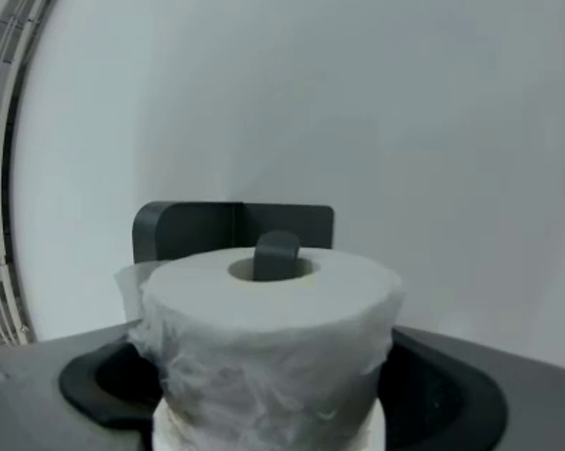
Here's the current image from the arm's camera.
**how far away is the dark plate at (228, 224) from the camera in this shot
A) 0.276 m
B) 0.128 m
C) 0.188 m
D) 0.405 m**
C

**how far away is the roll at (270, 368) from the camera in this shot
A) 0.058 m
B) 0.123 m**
A

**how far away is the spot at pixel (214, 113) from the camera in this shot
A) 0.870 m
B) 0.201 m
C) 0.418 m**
B

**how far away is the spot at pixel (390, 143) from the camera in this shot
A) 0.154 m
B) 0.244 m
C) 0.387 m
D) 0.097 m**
A

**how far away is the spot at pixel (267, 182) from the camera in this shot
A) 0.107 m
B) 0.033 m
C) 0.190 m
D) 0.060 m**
C

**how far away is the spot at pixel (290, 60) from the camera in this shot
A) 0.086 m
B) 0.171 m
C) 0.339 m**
B

